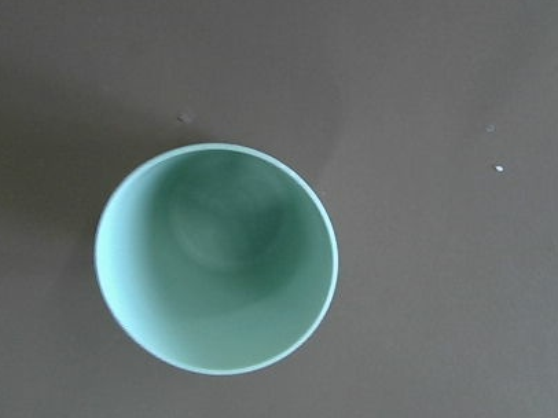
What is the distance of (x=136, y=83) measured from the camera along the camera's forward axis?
26.8 cm

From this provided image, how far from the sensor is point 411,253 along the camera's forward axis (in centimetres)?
28.7

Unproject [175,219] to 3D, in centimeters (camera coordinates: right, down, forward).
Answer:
(-4.5, 0.5, 28.0)

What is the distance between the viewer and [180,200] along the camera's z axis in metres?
0.28

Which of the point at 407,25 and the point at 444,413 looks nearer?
the point at 407,25

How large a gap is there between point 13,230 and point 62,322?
4.6 cm

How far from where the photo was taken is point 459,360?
298mm

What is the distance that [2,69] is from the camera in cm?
26.6

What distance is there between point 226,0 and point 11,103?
0.10 metres

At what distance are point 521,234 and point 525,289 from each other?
0.03 m

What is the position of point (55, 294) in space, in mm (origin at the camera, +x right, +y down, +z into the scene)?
(-99, 38, 286)

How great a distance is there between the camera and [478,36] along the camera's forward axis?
26.7 cm

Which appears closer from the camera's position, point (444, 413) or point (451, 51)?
point (451, 51)

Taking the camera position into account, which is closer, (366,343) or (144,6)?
(144,6)

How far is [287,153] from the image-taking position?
0.28 m

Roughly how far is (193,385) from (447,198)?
145 millimetres

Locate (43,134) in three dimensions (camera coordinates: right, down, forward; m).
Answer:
(-0.099, -0.032, 0.271)

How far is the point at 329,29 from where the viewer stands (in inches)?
10.44

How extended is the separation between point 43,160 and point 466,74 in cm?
18.4

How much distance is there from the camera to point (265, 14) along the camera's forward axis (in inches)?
10.37

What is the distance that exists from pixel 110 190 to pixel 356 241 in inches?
4.34
